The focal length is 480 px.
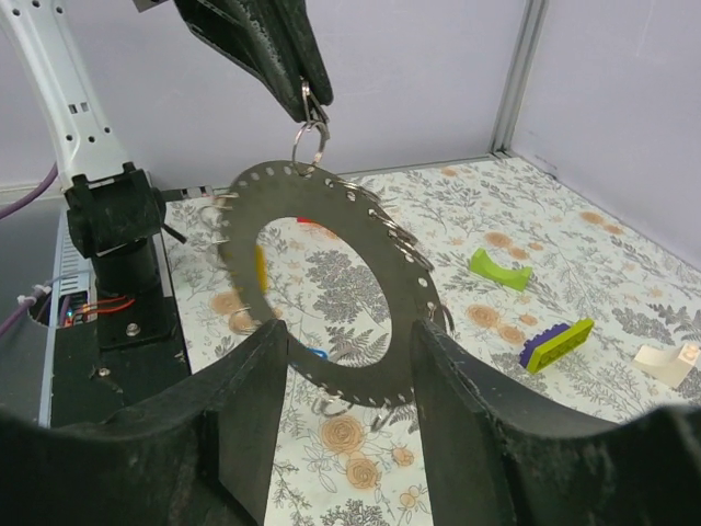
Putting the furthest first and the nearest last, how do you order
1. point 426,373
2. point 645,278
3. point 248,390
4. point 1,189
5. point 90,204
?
point 1,189, point 645,278, point 90,204, point 426,373, point 248,390

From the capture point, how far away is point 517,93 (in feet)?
3.21

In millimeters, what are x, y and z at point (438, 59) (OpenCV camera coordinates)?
(165, -381, 890)

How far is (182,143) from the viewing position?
0.79 m

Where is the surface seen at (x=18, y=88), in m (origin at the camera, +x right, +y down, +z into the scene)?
(-0.464, -0.244, 0.656)

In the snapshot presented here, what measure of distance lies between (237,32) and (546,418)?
0.617 ft

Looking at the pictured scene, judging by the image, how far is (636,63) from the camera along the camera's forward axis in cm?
74.5

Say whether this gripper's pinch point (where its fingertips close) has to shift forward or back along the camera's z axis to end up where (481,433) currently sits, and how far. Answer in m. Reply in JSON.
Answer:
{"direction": "back", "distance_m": 0.082}

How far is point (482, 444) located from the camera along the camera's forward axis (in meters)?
0.07

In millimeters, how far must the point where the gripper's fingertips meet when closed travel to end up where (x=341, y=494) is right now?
287

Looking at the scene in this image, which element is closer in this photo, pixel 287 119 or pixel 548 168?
pixel 287 119

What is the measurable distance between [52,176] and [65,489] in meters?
0.50

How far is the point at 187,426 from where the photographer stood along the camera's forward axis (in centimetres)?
6.6

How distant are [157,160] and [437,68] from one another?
1.763 ft

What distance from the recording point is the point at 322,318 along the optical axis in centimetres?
54.6

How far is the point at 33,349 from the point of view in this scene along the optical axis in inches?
18.65

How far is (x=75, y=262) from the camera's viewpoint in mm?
589

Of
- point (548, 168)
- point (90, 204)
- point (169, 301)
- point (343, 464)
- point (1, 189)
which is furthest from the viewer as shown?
point (548, 168)

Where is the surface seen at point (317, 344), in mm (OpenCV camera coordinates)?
(-36, 88, 513)

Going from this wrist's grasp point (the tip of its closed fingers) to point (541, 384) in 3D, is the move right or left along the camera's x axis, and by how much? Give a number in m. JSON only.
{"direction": "right", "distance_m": 0.200}

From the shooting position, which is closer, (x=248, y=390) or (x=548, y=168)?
(x=248, y=390)

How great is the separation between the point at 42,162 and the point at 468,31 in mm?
760

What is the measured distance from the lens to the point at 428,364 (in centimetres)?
11.2

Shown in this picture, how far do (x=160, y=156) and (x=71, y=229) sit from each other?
35.4 cm

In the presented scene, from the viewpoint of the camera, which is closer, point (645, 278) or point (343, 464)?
point (343, 464)

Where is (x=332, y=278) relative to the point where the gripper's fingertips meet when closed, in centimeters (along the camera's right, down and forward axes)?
(-2.2, 0.0, 45.5)

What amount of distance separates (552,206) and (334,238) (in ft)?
1.30
